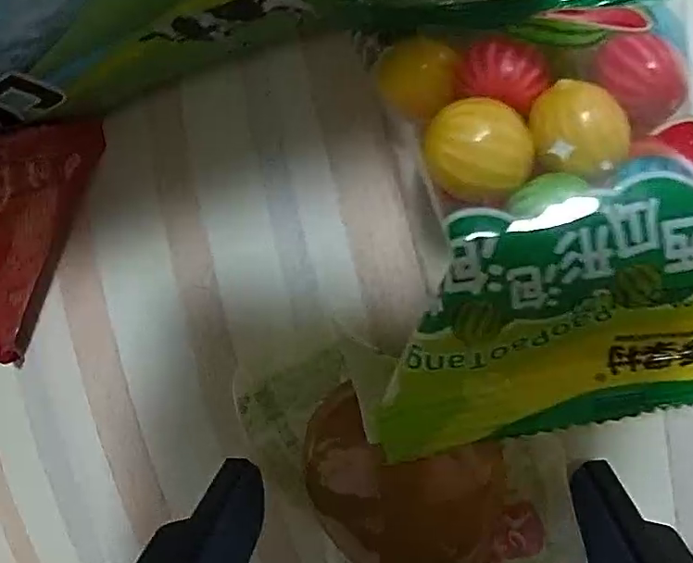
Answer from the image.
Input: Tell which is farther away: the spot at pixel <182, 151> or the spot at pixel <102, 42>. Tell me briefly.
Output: Probably the spot at pixel <182, 151>.
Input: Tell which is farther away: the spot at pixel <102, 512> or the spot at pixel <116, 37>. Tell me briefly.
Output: Probably the spot at pixel <102, 512>.
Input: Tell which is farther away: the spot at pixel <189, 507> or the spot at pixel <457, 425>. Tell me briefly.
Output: Probably the spot at pixel <189, 507>.
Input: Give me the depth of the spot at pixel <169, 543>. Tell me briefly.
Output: 0.088 m, roughly.
